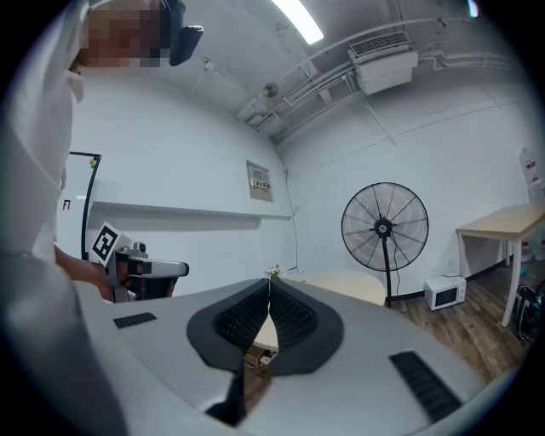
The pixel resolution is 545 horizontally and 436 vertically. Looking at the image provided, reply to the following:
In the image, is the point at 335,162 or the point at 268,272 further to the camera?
the point at 335,162

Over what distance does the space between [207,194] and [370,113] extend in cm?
262.1

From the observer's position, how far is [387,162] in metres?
1.358

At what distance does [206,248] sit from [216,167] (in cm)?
85.0

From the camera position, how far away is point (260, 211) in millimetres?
1621

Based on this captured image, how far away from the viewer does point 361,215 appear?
1079mm

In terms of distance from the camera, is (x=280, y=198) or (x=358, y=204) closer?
(x=358, y=204)

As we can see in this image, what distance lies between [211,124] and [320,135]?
5.802 feet

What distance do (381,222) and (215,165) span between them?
5.730ft

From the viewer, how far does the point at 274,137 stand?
238.7cm

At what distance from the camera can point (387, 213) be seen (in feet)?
3.104

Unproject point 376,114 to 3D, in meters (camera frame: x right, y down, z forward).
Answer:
(1.603, -1.587, 1.352)

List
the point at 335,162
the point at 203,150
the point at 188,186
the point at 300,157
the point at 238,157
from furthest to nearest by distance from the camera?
the point at 300,157 → the point at 335,162 → the point at 238,157 → the point at 203,150 → the point at 188,186

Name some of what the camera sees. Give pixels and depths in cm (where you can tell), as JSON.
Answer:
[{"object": "table", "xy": [341, 286], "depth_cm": 75.6}, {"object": "microwave", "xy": [444, 293]}]

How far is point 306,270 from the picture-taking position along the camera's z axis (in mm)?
2067

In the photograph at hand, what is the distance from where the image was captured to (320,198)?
2.004 metres

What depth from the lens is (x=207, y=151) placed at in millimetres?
1231

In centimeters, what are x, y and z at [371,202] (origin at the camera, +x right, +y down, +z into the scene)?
(91.0, -13.6, 102.1)
